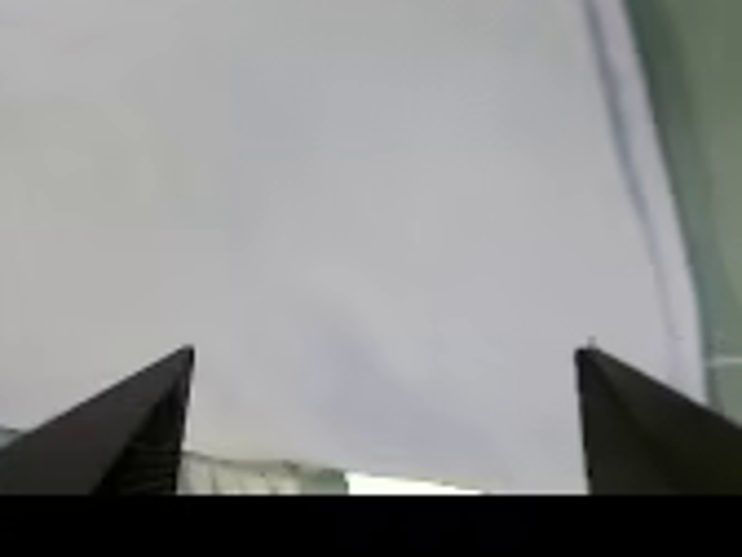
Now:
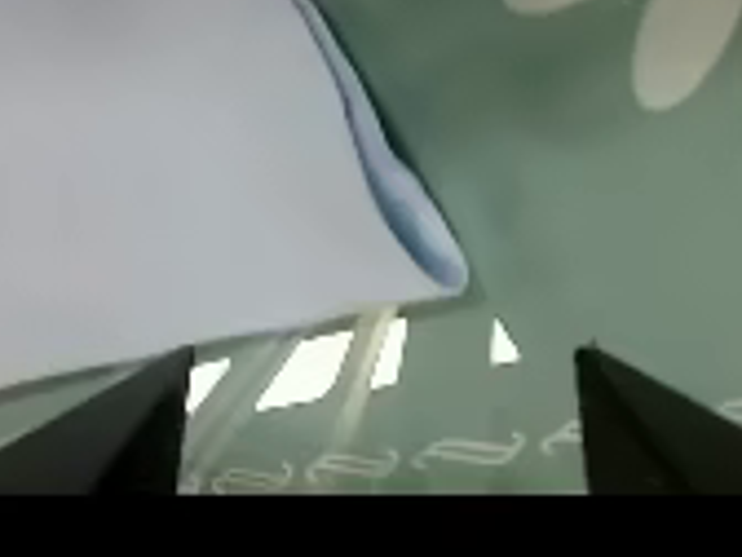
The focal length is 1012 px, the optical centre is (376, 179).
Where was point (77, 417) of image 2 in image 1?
on the gripper
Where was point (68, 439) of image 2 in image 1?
on the gripper
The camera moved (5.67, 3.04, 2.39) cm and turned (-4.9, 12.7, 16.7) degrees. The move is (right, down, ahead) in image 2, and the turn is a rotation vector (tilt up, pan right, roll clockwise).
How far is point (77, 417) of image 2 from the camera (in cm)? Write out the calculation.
Match in image 1: it moves with the camera, so can't triangulate
Estimated depth ~ 15.7 cm
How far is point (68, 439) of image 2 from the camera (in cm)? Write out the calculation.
Match in image 1: it moves with the camera, so can't triangulate
Estimated depth ~ 14.8 cm
